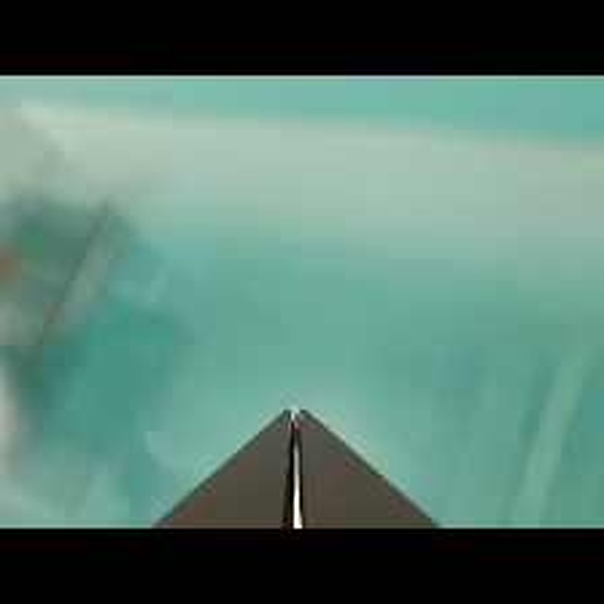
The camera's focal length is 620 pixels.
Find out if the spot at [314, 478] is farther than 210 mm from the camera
no

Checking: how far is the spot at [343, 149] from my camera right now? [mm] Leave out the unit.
597

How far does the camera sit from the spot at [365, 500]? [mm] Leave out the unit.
113

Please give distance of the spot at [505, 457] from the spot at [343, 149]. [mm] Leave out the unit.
322

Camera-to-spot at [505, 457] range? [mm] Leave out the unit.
444

